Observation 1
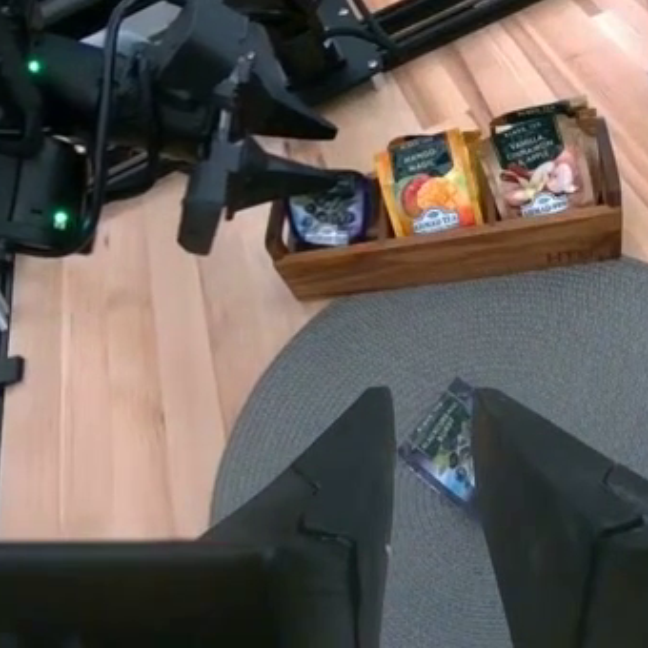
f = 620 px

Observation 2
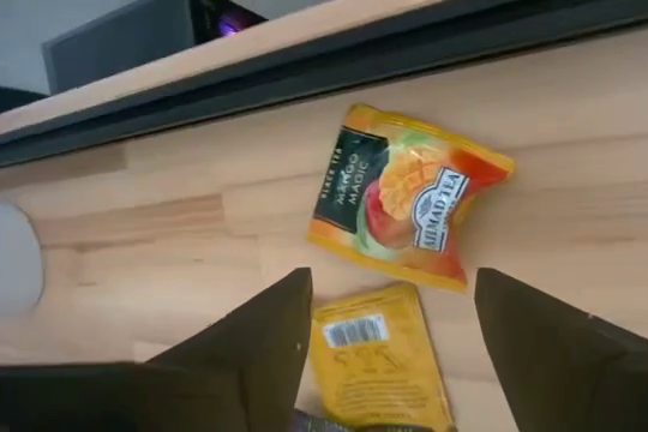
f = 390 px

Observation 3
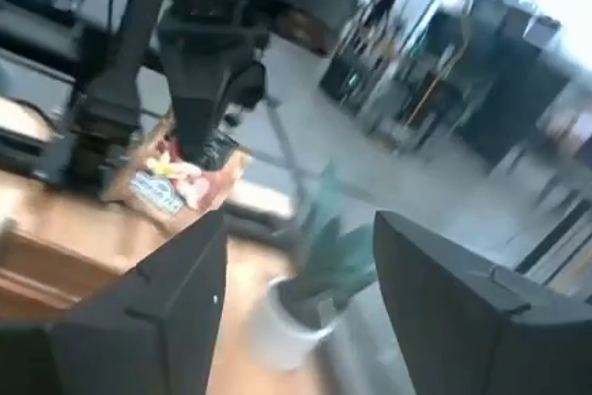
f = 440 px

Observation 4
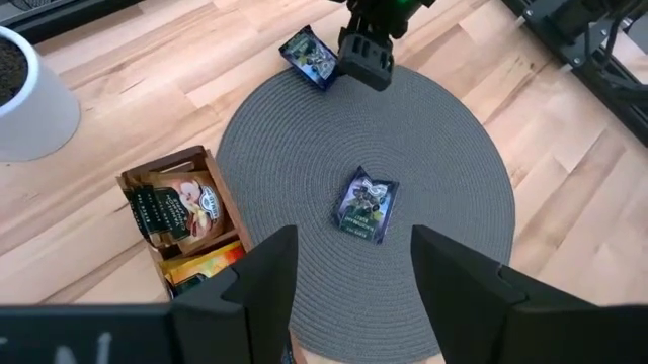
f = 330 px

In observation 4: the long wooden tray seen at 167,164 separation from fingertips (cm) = 22.3
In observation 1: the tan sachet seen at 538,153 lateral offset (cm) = right by 9.5
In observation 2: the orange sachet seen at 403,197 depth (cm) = 15.6
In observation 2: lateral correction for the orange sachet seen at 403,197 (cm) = right by 0.6
